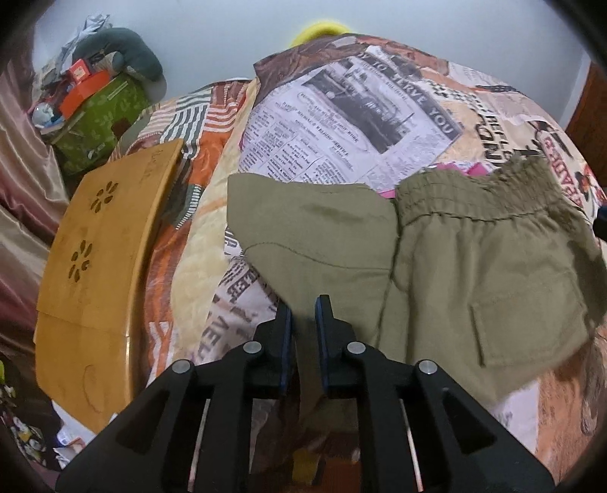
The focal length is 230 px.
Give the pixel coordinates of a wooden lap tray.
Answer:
(103, 243)

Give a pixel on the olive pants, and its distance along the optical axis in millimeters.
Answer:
(474, 266), 123 millimeters

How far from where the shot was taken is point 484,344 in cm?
9.7

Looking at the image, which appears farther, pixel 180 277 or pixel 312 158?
pixel 312 158

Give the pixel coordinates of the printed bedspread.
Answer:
(342,125)

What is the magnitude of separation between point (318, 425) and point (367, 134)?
299 millimetres

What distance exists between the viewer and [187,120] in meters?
0.473

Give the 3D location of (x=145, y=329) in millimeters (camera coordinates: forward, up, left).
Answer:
(233, -110, 204)

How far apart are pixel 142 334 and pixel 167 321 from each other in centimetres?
4.3

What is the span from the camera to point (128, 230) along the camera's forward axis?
267mm

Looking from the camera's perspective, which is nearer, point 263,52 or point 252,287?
point 252,287

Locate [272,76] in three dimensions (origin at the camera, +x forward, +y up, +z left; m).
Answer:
(0.324, 0.289, 0.056)

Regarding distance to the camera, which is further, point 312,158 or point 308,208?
point 312,158

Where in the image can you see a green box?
(99, 121)

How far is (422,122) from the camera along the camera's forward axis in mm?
263

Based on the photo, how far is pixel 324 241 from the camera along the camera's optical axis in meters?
0.148

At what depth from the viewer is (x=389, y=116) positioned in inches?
10.70

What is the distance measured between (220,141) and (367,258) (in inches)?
17.68

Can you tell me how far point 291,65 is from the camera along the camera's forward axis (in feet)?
1.016

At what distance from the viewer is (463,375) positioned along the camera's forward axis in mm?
91

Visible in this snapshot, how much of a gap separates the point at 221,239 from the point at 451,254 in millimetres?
195
